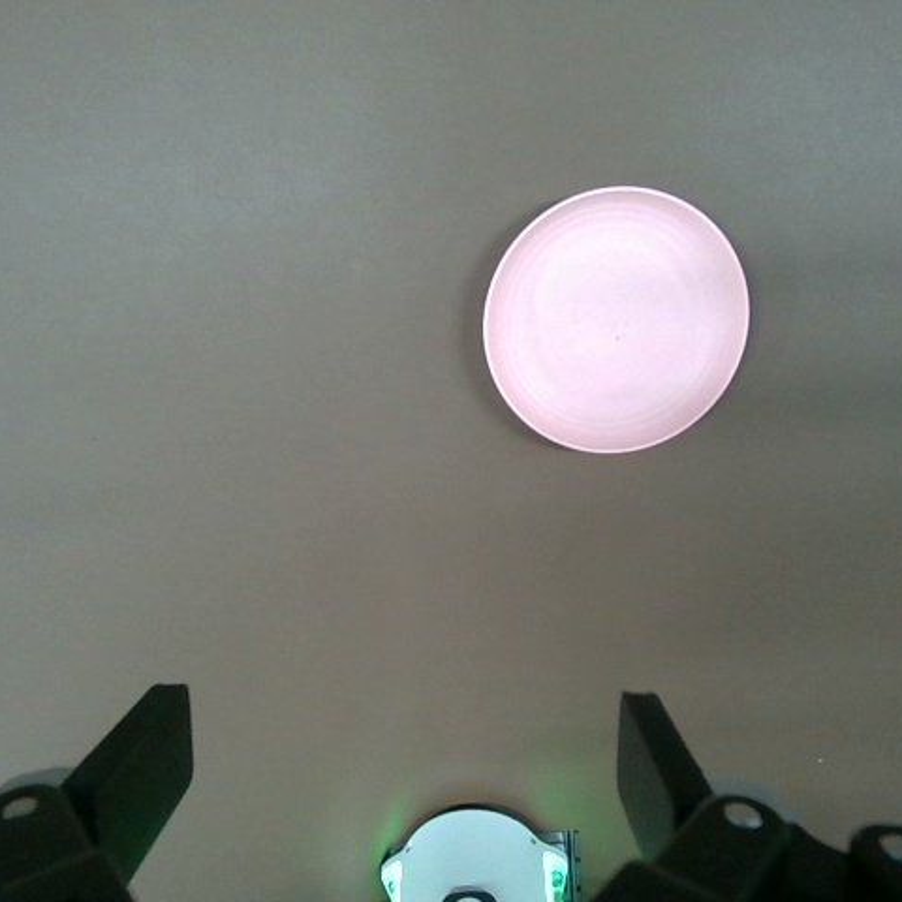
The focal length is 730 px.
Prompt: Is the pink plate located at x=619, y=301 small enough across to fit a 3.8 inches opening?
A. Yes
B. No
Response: B.

